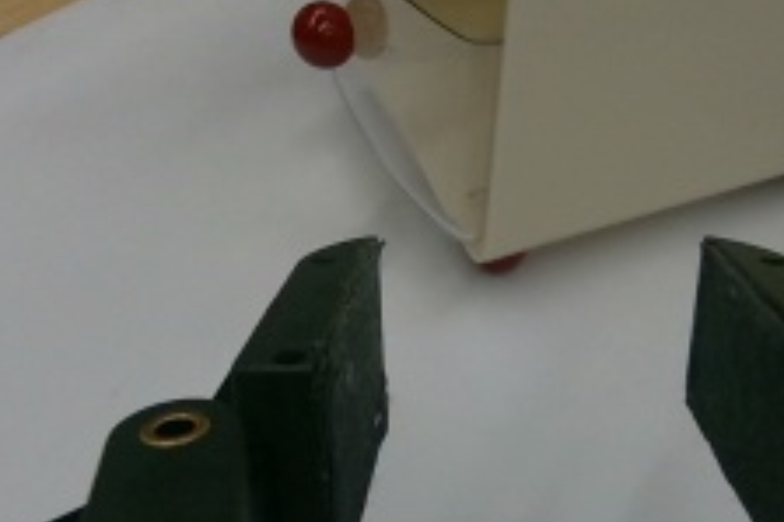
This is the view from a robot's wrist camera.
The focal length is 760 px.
gripper aperture needed for the red knob at (323, 40)? -> 1.6cm
Estimate how far from the lens the red knob at (323, 40) is. -> 20.8cm
